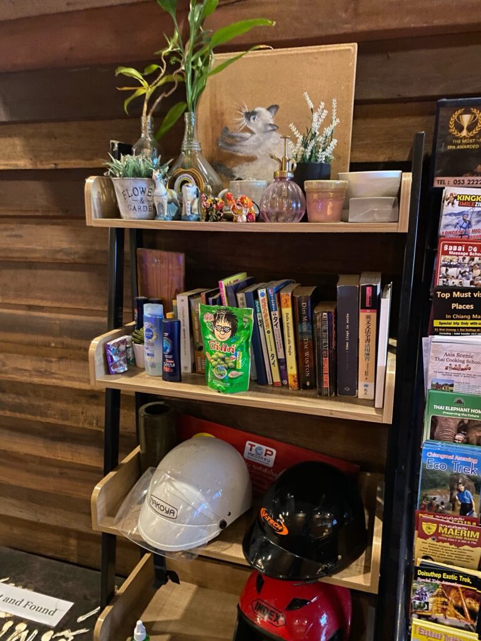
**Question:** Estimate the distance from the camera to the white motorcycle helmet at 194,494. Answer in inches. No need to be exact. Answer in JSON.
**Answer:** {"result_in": 45}

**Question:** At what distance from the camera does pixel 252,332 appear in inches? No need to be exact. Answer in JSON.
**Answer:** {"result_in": 45}

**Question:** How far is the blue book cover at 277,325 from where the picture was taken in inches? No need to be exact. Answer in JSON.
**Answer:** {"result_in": 44}

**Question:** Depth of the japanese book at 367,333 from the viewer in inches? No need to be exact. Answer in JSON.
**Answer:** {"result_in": 41}

